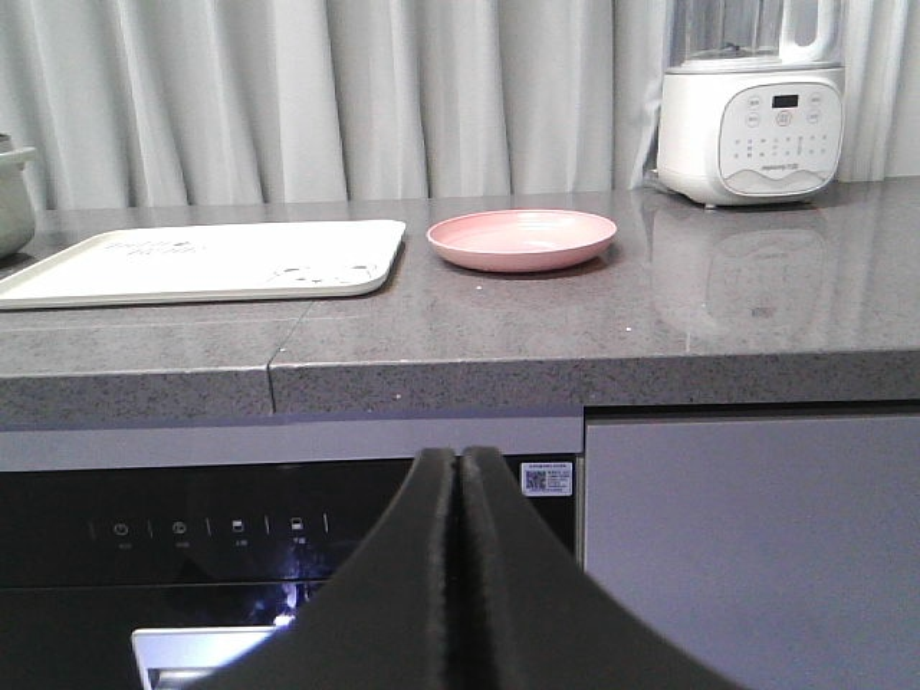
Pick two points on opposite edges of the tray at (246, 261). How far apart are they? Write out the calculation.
Real size ≈ 37.9 cm
Endpoints: (22, 270), (394, 256)
Apparent size = sqrt((394 - 22)^2 + (270 - 256)^2) = 372 px
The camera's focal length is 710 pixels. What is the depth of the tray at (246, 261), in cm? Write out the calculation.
Depth = focal length * real size / apparent size = 710 * 37.9 / 372 = 72.3 cm
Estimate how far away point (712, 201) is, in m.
0.92
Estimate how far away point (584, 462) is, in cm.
54.7
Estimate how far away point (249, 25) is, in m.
1.04
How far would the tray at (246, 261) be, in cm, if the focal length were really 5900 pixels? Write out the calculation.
Depth = focal length * real size / apparent size = 5900 * 37.9 / 372 = 601.1 cm
